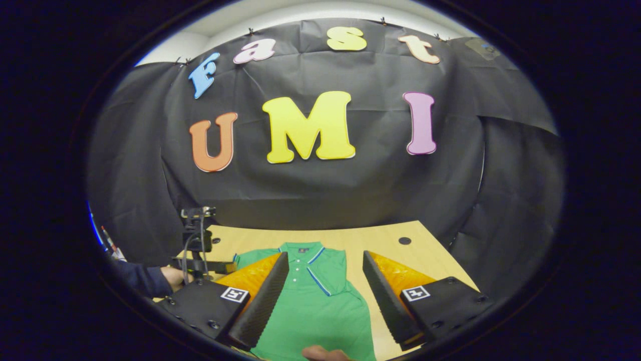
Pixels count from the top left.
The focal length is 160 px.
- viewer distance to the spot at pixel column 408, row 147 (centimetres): 57.4
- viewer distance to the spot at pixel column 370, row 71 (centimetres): 51.5
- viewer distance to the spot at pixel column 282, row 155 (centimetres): 62.6
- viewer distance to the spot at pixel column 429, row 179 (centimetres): 61.0
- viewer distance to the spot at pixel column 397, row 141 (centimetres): 57.6
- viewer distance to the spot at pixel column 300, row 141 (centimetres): 60.8
